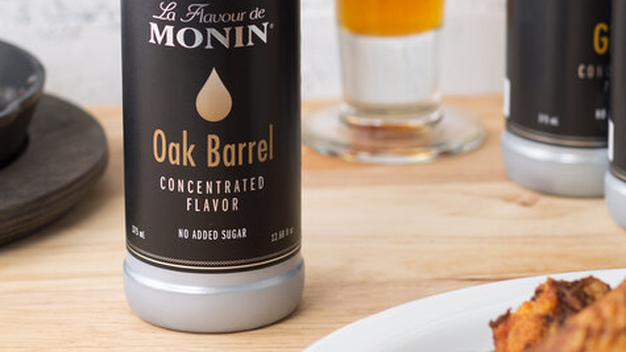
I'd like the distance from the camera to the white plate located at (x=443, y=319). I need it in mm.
Somewhere near 675 mm.

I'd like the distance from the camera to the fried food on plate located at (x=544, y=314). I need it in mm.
Somewhere near 640 mm.

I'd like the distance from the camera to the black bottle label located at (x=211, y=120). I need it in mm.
Somewhere near 687 mm.

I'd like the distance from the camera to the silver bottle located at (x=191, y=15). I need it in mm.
Somewhere near 680 mm.

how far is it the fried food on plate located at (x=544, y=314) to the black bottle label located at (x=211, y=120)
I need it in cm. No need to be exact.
Straight line: 12 cm.

